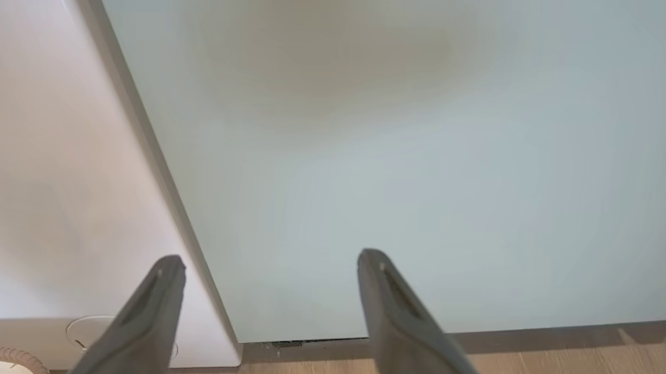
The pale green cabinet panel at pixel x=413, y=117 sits 241 millimeters from the camera.
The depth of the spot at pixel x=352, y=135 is 245 millimeters.
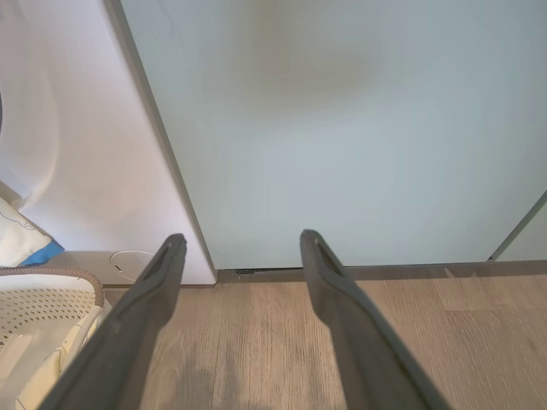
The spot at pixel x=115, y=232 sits 369 millimeters from the camera.
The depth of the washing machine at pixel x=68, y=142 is 260 millimeters.
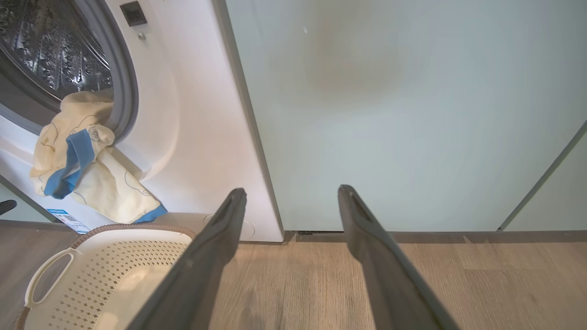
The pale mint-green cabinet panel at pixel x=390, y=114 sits 268 millimeters from the camera.
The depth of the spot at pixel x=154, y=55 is 258 millimeters.
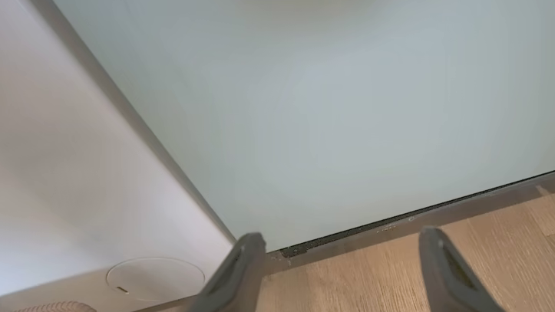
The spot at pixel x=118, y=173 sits 351 millimeters from the camera.
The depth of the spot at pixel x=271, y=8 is 259 millimeters.
